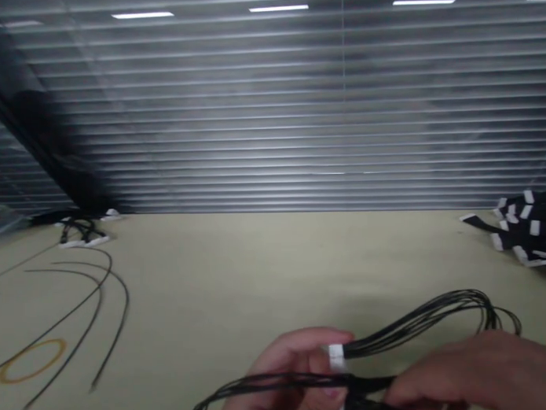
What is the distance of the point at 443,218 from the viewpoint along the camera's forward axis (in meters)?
0.397

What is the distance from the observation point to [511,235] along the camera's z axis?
0.988ft

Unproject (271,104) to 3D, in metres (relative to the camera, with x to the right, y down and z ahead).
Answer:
(0.004, -0.249, 0.483)

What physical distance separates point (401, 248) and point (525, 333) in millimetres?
177

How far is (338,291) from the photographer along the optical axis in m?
0.282

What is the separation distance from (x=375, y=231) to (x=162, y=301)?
321 millimetres

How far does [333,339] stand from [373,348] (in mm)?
25

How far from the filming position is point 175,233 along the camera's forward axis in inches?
19.12

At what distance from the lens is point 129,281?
14.76 inches

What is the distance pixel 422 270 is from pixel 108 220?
57.0cm

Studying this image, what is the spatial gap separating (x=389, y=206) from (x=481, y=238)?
0.175m

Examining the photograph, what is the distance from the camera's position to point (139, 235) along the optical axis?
490mm

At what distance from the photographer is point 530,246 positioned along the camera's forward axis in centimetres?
26.9

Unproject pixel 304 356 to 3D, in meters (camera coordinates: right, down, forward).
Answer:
(0.022, 0.136, 0.164)

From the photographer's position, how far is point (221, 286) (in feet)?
1.085

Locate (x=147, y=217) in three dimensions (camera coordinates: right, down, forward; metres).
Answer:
(-0.241, 0.035, 0.574)

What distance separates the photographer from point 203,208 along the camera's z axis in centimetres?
58.4
